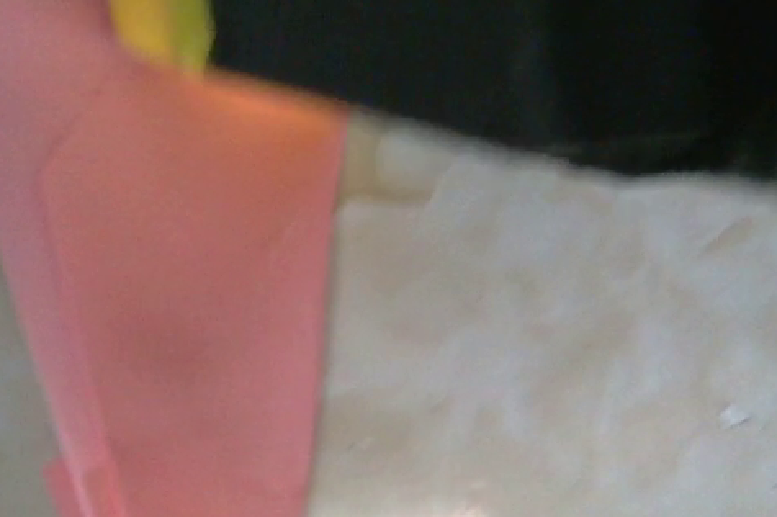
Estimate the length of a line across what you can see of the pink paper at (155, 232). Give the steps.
Actual size ~ 5.6 cm
Edge pixels: (7, 274), (334, 183)
Size in the image = sqrt((334 - 7)**2 + (274 - 183)**2) = 339 px
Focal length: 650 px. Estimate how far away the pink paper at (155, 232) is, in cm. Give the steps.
Distance = focal length * actual size / size in the image = 650 * 5.6 / 339 = 10.7 cm
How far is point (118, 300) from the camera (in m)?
0.103
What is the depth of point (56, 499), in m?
0.100
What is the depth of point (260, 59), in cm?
6.3
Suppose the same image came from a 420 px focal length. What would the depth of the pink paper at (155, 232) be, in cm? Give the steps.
Distance = focal length * actual size / size in the image = 420 * 5.6 / 339 = 6.9 cm
